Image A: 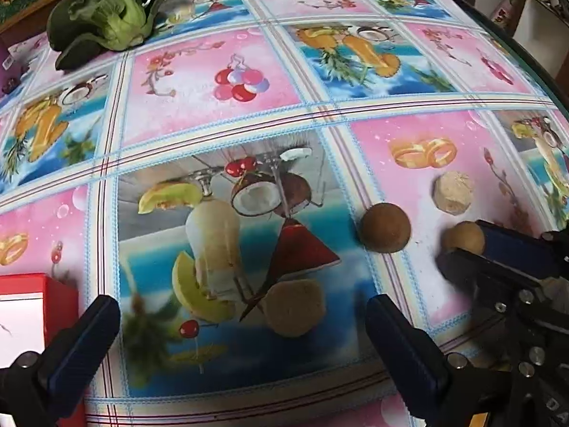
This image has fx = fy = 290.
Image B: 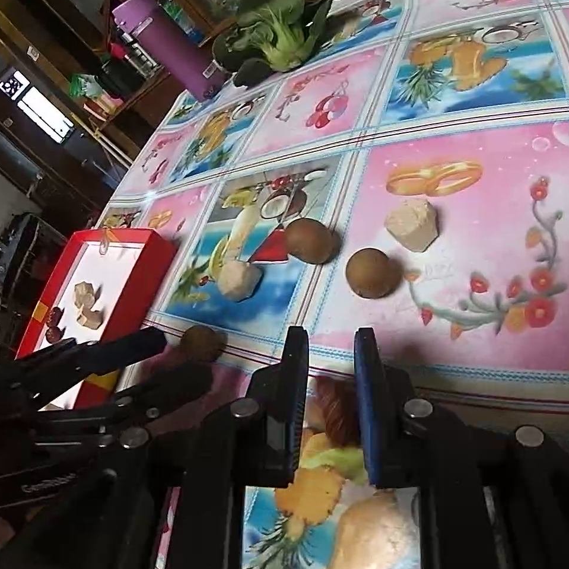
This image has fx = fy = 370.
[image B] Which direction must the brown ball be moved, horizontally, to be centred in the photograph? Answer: left
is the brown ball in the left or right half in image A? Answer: right
